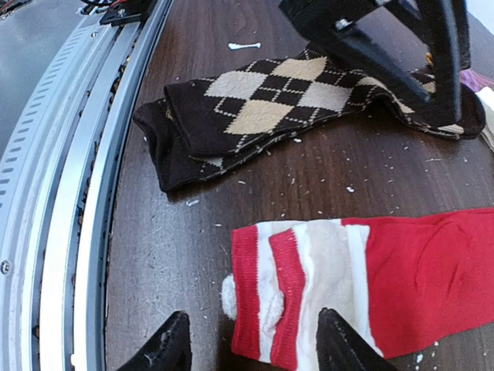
**Question:** Which of the argyle sock at 210,124 or the red sock at 431,263 sits with a smaller gap to the image's upper border?
**Answer:** the argyle sock

**Question:** Suppose the picture is reflected across a vertical line. Would the red sock at 431,263 then sit to the right or left of the argyle sock at 210,124?
**Answer:** left

**Question:** If you scatter-plot the objects' pixel coordinates on matplotlib's default y-up axes without inverting them, which of the red sock at 431,263 or the argyle sock at 210,124 is plotted higher?
**Answer:** the red sock

